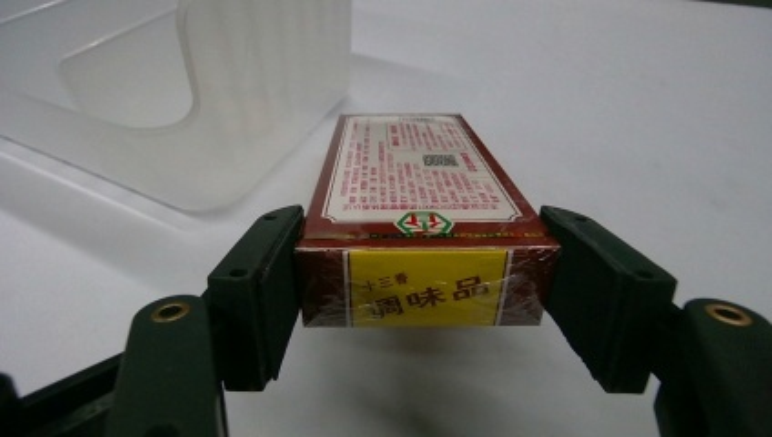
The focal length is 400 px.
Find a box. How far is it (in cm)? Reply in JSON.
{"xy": [426, 250], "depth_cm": 8.1}
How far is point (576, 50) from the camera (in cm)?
28.6
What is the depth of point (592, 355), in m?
0.075
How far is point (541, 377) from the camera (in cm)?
12.7
